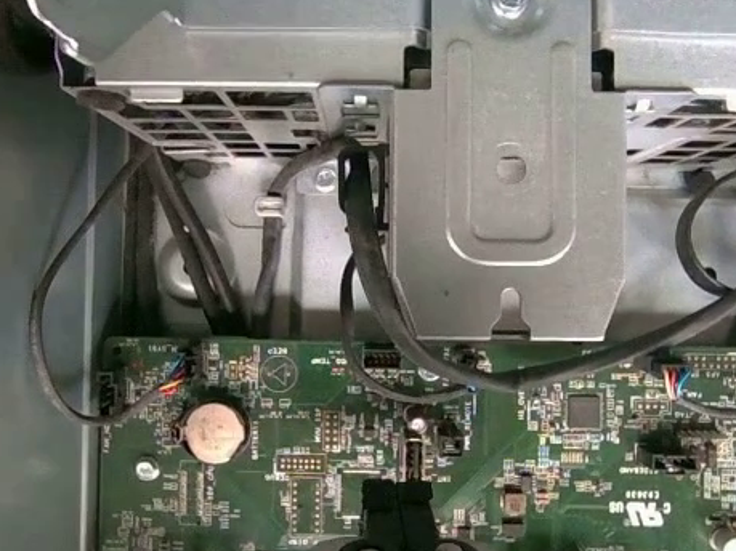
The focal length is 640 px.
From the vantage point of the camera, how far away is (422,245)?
0.433 ft

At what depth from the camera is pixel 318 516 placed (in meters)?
0.214

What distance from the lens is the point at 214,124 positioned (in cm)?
17.1

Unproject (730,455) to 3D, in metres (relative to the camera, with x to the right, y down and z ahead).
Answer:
(0.121, 0.060, 0.215)

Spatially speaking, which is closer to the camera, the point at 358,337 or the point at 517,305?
the point at 517,305

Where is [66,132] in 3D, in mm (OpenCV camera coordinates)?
(-92, -44, 190)

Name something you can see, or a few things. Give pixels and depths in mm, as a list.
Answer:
- coin battery (209, 433): 208 mm
- metal drive cage (512, 157): 132 mm

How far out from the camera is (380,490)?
143 millimetres

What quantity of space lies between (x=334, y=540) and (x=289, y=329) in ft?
0.239

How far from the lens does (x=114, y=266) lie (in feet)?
0.722

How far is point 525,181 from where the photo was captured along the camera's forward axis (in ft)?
0.434

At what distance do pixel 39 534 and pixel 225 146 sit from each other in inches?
5.00

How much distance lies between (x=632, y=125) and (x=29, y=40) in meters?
0.152

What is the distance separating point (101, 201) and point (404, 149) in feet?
0.346

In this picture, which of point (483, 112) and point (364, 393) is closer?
point (483, 112)

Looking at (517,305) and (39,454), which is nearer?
(517,305)

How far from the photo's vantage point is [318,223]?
0.752 ft

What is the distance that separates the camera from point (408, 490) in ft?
0.467
